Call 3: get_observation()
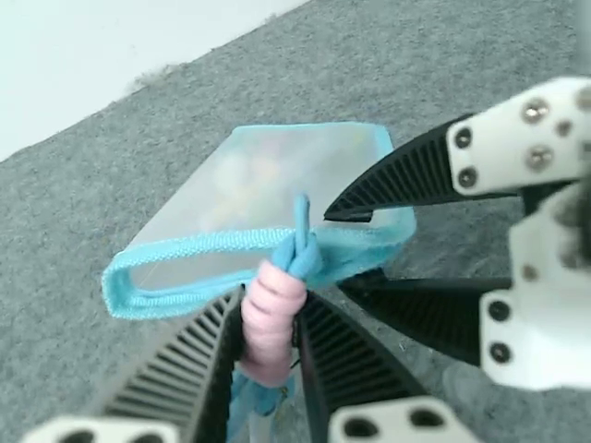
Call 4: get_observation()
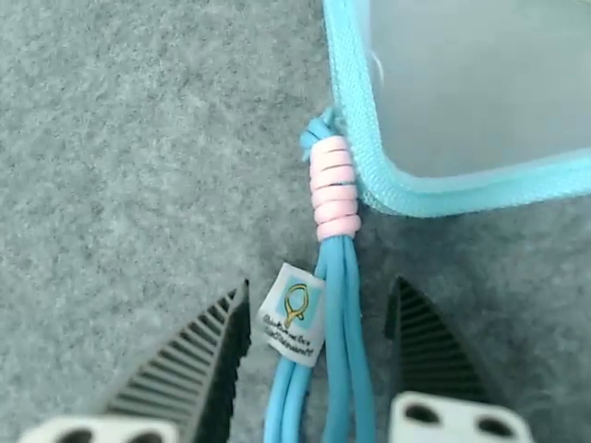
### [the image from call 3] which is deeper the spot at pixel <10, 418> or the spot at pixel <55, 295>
the spot at pixel <55, 295>

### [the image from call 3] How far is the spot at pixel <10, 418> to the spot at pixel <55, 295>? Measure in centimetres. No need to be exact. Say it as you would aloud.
eight centimetres

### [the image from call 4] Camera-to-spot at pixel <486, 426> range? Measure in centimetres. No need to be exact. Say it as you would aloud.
seven centimetres

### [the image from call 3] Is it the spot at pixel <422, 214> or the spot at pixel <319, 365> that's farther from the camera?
the spot at pixel <422, 214>

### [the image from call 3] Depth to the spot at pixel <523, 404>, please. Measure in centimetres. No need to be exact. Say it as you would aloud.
twenty centimetres

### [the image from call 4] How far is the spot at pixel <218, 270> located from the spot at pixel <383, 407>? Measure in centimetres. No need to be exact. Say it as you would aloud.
seven centimetres

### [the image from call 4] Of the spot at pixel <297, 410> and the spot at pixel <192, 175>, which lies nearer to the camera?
the spot at pixel <297, 410>

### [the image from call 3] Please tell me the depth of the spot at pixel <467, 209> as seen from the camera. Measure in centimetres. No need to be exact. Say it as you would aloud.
twenty-six centimetres

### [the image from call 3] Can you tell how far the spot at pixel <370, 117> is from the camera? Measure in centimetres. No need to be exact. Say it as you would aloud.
thirty-two centimetres

